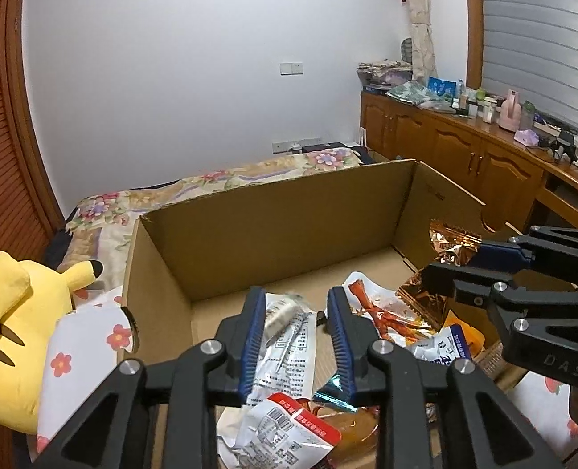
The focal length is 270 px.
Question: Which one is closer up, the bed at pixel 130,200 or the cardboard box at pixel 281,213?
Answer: The cardboard box.

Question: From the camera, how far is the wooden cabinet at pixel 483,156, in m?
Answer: 1.090 metres.

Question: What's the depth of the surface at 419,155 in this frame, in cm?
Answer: 157.6 centimetres.

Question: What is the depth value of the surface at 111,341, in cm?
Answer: 24.7 centimetres.

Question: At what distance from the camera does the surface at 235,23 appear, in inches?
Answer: 54.3 inches.

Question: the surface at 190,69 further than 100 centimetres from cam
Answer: Yes.

